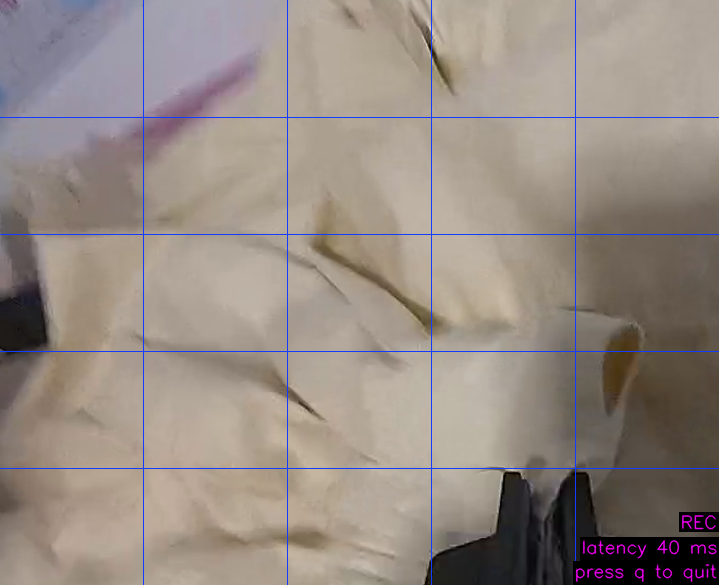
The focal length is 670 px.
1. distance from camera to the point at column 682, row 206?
roughly 0.129 m
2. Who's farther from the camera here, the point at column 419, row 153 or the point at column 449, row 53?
the point at column 449, row 53
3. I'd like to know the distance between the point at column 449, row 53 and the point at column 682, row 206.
roughly 0.174 m
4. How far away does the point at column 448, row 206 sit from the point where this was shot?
roughly 0.178 m
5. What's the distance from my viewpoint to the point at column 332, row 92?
roughly 0.346 m
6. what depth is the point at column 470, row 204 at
roughly 0.173 m
